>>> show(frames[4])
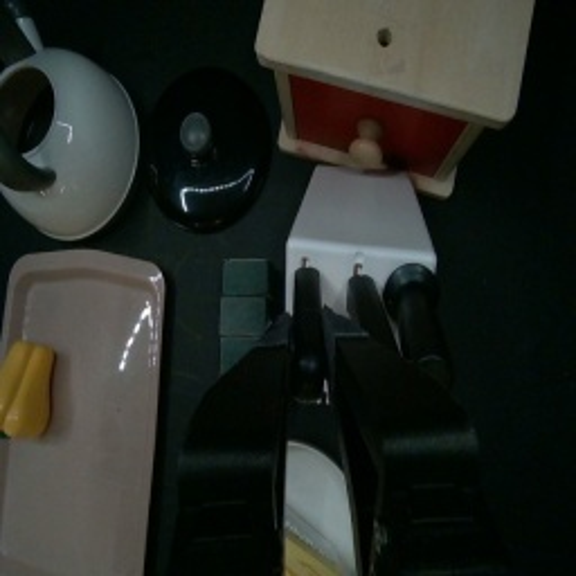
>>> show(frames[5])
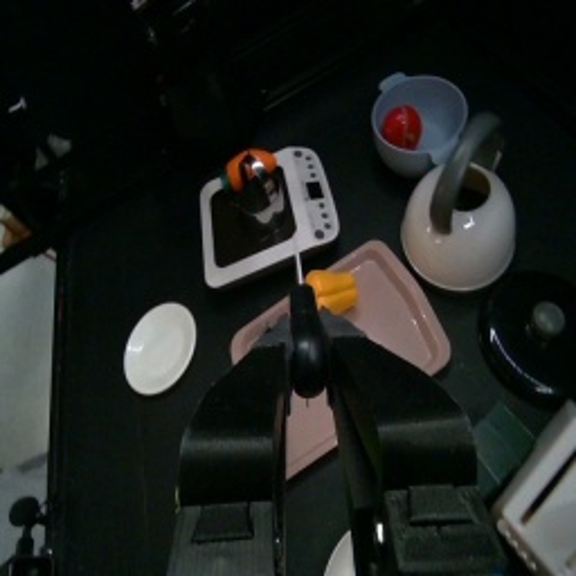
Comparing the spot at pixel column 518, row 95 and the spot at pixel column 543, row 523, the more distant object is the spot at pixel column 518, row 95.
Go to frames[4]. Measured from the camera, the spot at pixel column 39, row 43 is twenty-nine centimetres away.
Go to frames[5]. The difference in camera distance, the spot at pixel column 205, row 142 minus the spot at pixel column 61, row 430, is fourteen centimetres.
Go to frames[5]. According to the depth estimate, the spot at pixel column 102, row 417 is forty-three centimetres from the camera.
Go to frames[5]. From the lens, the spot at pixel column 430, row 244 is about thirty-eight centimetres away.
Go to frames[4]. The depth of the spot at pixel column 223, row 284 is twenty-seven centimetres.
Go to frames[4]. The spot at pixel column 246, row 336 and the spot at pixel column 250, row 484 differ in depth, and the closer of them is the spot at pixel column 250, row 484.
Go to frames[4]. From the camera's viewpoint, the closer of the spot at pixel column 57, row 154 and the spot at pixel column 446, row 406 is the spot at pixel column 446, row 406.
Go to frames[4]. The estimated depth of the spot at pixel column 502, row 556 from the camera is six centimetres.
